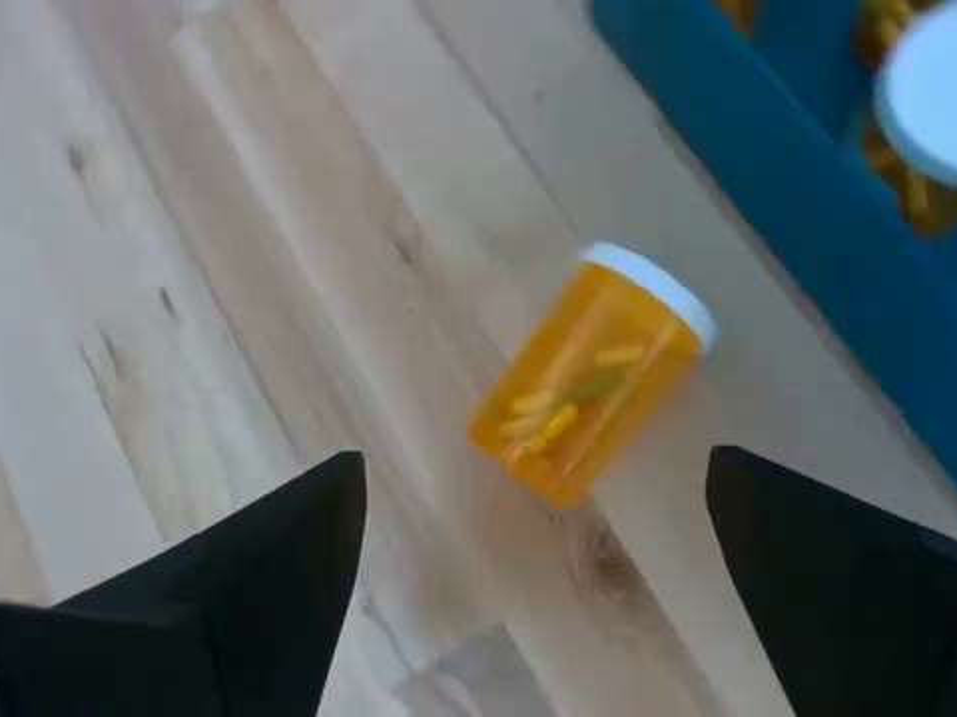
Q1. Align with the amber bottle at (587, 375): left or right?
A1. right

Q2. How far forward, along the gripper's axis, is the amber bottle at (587, 375) from the tips of the jaws in centimetres? Round it.
A2. 7 centimetres

